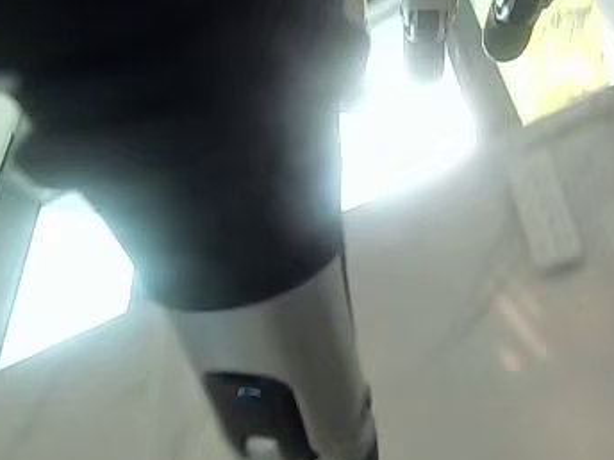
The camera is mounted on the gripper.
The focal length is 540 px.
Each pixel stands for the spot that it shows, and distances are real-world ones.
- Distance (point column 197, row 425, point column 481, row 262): 46.4 cm
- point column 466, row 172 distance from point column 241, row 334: 74.1 cm
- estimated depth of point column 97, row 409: 90.1 cm
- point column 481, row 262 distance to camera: 68.7 cm
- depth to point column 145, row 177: 6.4 cm
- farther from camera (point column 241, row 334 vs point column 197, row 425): point column 197, row 425
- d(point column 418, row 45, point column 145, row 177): 12.7 cm
